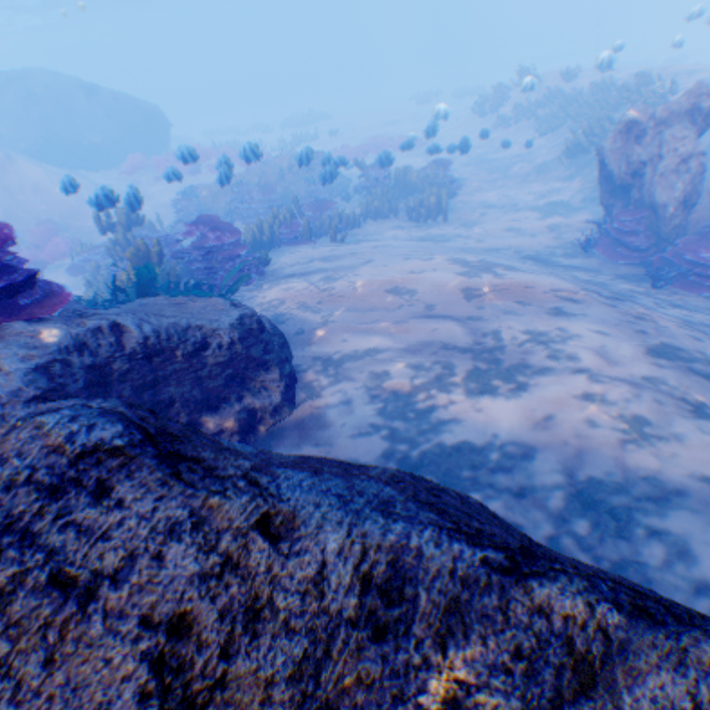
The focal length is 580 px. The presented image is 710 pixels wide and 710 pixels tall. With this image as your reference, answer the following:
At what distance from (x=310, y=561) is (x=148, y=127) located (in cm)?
3343

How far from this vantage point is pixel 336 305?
7.50 metres

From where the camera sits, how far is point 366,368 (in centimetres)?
595

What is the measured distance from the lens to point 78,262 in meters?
15.9

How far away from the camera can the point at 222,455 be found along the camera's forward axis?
182 cm

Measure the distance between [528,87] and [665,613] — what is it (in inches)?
828

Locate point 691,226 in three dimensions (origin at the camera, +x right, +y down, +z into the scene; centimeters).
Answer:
(621, -248, 1152)

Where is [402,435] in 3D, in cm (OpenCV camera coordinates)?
(37, 65, 498)

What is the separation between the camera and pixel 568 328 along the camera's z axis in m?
6.31

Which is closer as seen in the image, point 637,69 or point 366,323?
point 366,323

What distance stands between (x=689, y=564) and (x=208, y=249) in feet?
26.8

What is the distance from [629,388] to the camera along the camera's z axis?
5277 mm

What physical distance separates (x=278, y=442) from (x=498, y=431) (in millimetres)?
1845

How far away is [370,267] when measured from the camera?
28.9 feet

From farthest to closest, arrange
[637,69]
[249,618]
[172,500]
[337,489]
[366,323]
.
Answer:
[637,69]
[366,323]
[337,489]
[172,500]
[249,618]

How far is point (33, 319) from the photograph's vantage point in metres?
4.17

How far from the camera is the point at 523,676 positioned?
4.34 feet

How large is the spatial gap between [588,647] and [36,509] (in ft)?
4.21

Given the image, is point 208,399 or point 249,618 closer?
point 249,618

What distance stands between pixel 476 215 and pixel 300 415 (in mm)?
11762

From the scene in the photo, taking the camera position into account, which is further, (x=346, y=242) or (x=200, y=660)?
(x=346, y=242)

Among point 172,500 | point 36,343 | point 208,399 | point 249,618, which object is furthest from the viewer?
point 208,399

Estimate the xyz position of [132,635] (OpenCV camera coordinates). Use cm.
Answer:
(-49, 60, 125)
